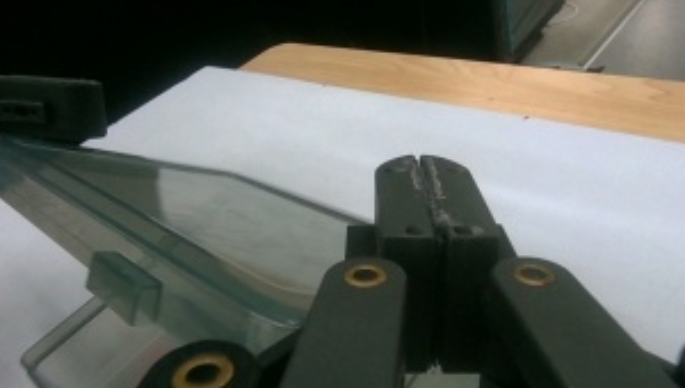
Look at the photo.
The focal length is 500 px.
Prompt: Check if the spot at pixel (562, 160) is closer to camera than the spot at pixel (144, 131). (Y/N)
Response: Y

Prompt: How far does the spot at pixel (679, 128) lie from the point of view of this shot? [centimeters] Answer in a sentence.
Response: As far as I can tell, the spot at pixel (679, 128) is 31.2 cm from the camera.

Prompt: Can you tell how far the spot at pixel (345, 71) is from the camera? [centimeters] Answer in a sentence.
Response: Along the camera's viewing axis, the spot at pixel (345, 71) is 52.6 cm out.

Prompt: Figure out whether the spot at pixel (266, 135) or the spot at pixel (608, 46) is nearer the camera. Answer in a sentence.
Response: In the comparison between the spot at pixel (608, 46) and the spot at pixel (266, 135), the closer to the camera is the spot at pixel (266, 135).

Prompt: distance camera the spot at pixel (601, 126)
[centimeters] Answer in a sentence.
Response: In this image, the depth of the spot at pixel (601, 126) is roughly 33.9 cm.

